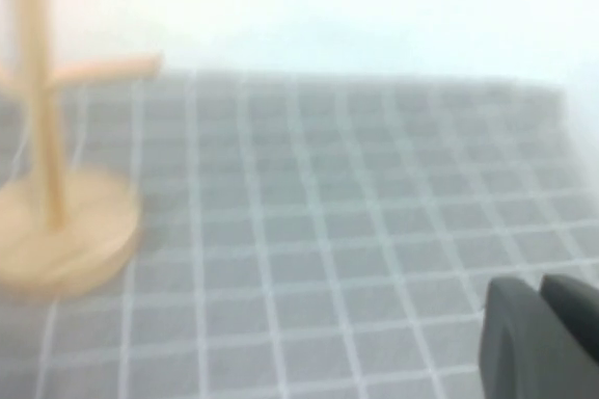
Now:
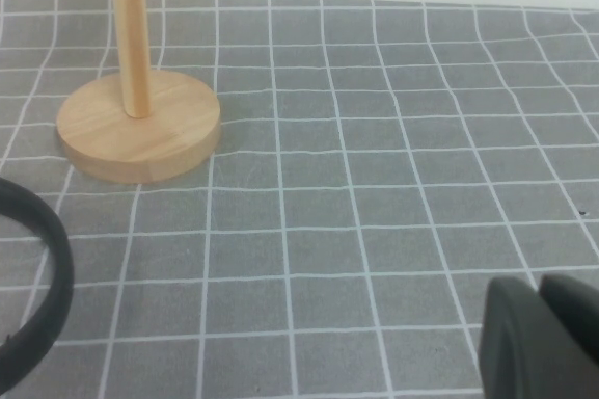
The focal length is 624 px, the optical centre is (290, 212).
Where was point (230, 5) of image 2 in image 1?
[148, 93]
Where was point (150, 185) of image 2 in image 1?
[66, 298]
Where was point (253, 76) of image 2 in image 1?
[172, 169]
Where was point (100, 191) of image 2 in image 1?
[14, 310]
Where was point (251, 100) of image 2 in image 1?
[170, 197]
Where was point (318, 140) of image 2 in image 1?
[235, 240]
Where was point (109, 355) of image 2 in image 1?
out of view
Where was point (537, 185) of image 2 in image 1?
[440, 279]
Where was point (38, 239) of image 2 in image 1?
out of view
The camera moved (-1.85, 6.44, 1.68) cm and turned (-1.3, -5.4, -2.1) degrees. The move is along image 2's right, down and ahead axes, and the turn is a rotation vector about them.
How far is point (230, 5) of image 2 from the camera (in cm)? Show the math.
In image 1: (148, 93)
Lens distortion: small
With the camera's turn undone = (148, 93) rotated by (1.3, 5.4, 2.1) degrees = (213, 76)
Parallax in y = 76 − 5 = 71 px
Pixels from centre = 76 − 212 = -136 px
Depth = (focal length × move down − pixels from centre × move ahead) ÷ parallax = (624 × 6.44 − (-136) × 1.68) ÷ 71 = (4018.56 − (-228.48)) ÷ 71 = 4247.04 ÷ 71 = 59.8 cm
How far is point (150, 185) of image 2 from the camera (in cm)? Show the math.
In image 1: (66, 298)
Lens distortion: small
With the camera's turn undone = (66, 298) rotated by (1.3, 5.4, 2.1) degrees = (128, 274)
Parallax in y = 274 − 185 = 89 px
Pixels from centre = 274 − 212 = 62 px
Depth = (focal length × move down − pixels from centre × move ahead) ÷ parallax = (624 × 6.44 − 62 × 1.68) ÷ 89 = (4018.56 − 104.16) ÷ 89 = 3914.4 ÷ 89 = 44.0 cm
